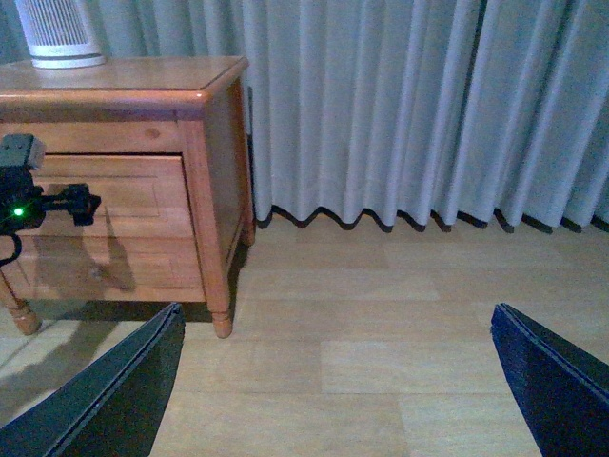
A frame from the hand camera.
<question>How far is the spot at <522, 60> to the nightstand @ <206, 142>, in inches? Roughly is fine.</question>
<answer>33 in</answer>
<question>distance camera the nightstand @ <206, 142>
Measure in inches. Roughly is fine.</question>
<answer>22 in</answer>
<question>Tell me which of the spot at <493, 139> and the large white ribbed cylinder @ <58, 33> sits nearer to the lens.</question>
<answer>the large white ribbed cylinder @ <58, 33></answer>
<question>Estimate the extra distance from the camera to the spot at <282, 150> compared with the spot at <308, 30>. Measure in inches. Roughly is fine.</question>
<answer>7 in</answer>
